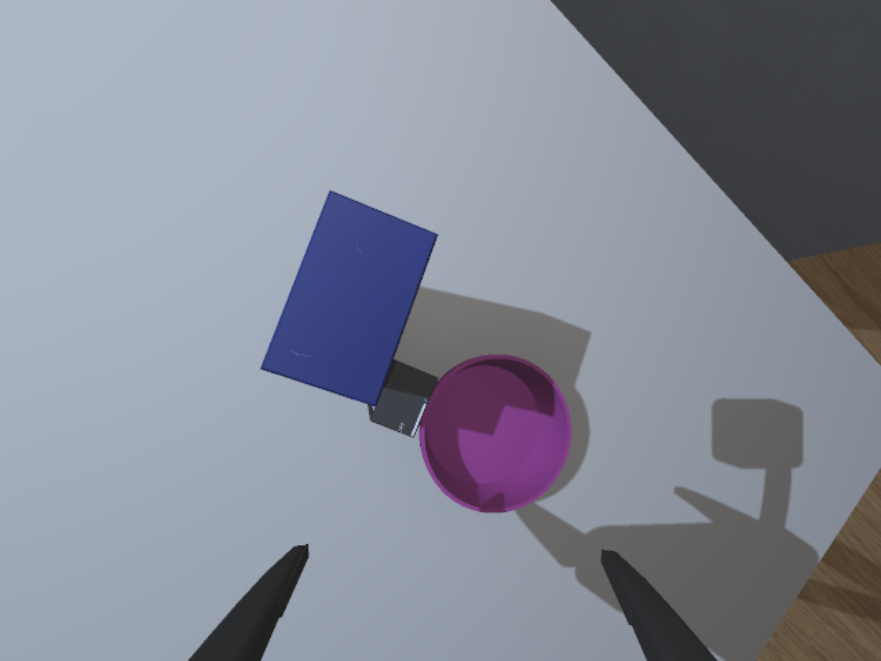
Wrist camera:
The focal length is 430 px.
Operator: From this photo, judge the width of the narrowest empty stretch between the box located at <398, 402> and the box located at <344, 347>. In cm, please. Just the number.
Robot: 0.7
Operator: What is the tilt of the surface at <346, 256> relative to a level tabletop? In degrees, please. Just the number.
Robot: 0
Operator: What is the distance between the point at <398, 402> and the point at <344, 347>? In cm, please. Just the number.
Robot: 8.2
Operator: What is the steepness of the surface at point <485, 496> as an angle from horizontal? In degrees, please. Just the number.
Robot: 79
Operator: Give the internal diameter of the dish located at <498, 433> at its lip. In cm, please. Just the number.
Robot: 8.9
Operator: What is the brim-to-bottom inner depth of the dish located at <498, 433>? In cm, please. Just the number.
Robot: 3.0
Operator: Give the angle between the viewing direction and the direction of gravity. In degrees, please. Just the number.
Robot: 11
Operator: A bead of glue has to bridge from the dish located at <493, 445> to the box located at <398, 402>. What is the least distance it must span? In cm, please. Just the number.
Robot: 0.7
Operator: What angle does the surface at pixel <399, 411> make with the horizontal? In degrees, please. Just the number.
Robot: 0
